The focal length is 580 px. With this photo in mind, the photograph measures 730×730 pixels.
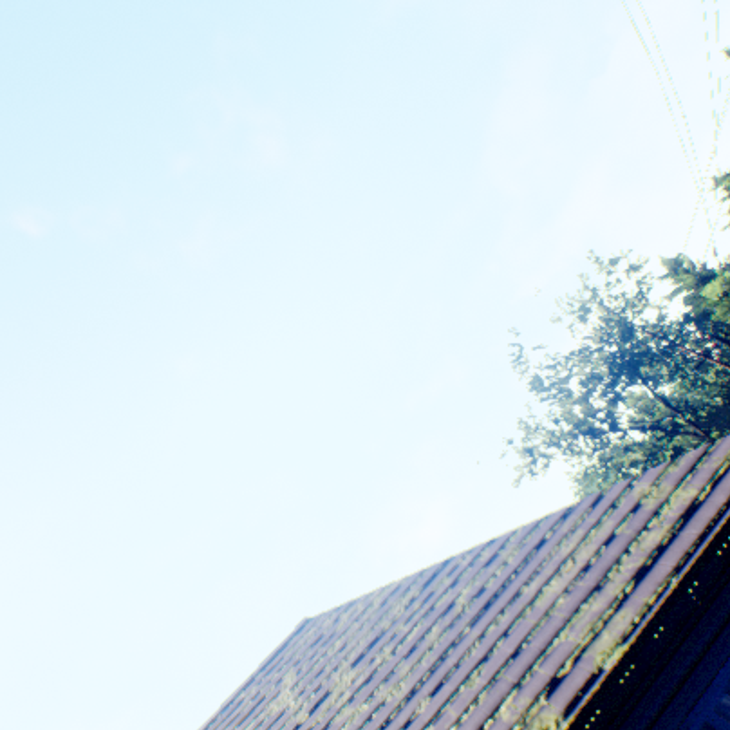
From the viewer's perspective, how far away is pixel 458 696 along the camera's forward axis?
636 centimetres

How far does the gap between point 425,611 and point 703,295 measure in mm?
29208

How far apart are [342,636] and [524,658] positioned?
411cm

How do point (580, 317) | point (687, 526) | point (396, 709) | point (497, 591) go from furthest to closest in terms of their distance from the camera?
1. point (580, 317)
2. point (497, 591)
3. point (396, 709)
4. point (687, 526)

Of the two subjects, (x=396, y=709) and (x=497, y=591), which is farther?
(x=497, y=591)

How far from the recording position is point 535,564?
7.47 meters

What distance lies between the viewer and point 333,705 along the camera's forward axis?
789 centimetres

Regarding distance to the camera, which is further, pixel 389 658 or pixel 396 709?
pixel 389 658

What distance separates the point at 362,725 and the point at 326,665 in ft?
6.72

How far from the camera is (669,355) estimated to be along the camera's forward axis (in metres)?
48.1

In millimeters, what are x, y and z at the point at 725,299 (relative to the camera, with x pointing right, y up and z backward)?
(17018, 3127, -31045)

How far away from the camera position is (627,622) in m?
5.69

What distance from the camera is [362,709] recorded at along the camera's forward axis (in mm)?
7356

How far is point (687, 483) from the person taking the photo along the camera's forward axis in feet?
22.4

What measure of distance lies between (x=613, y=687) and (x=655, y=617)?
732 mm

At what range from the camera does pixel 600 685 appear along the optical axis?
532 cm

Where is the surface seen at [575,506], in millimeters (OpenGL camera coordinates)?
(2638, -1857, -7978)

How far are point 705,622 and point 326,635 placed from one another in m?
6.12

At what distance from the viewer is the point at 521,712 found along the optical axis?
5.59 metres

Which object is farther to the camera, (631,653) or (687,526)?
(687,526)

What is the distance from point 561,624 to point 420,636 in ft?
7.45

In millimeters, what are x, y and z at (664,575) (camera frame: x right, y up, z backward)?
(2735, -1992, -5900)

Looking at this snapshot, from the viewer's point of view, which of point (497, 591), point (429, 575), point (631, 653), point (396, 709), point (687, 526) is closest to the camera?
point (631, 653)
